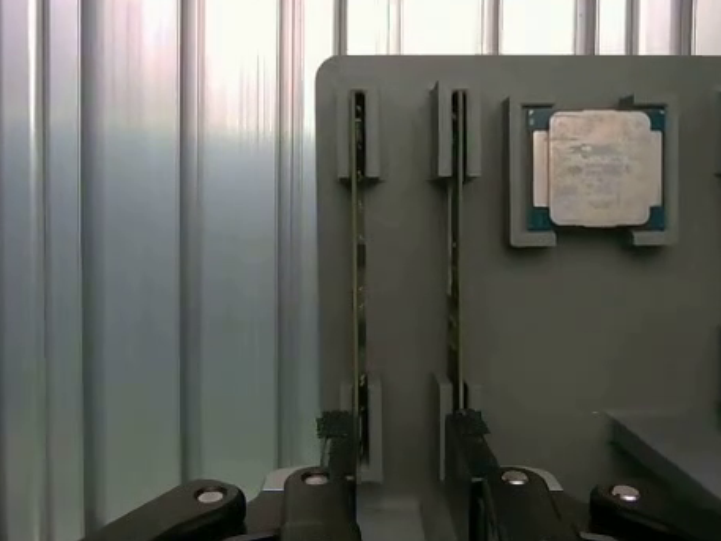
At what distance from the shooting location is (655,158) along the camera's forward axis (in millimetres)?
228

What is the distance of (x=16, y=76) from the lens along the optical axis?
9.60 inches

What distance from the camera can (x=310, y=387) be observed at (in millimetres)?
254

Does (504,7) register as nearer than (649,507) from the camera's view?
No

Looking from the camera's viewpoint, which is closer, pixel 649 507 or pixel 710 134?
pixel 649 507

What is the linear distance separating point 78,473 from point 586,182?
231 mm

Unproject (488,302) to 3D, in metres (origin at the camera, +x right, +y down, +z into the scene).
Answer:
(0.050, 0.012, 0.244)

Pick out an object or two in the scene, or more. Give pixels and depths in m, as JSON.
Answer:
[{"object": "grey holder", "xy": [564, 328], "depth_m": 0.245}, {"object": "processor", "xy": [600, 167], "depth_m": 0.228}]

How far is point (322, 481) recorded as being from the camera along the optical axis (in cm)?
11.1

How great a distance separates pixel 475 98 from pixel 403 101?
0.107ft

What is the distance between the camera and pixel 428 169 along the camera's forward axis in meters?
0.240

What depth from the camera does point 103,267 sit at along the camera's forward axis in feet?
0.819

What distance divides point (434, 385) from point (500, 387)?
27 mm

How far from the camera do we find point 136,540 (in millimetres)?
89

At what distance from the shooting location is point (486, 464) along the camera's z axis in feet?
0.385

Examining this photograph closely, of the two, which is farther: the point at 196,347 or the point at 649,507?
the point at 196,347

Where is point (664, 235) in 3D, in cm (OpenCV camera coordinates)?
(11.5, -1.3, 23.2)

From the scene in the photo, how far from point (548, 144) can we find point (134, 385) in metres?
0.187
